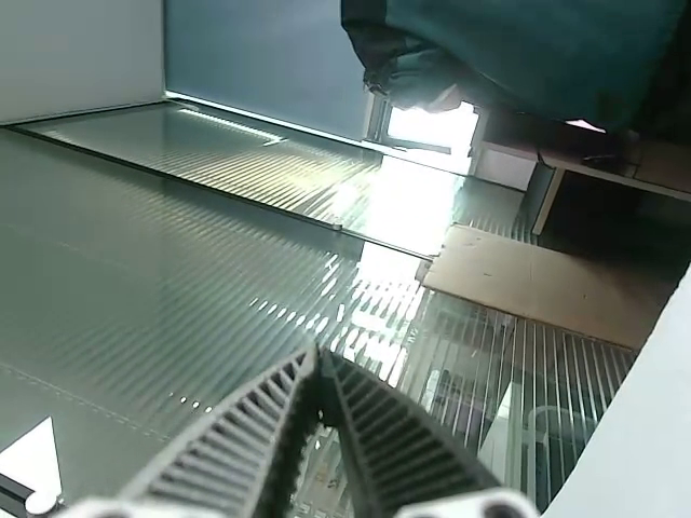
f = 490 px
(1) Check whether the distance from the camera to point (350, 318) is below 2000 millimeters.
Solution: Yes
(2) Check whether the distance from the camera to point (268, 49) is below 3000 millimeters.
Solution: Yes
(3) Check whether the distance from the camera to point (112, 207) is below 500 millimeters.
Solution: No
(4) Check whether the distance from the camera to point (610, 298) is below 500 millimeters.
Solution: No
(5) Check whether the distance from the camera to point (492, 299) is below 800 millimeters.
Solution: No
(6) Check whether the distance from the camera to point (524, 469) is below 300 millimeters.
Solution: No
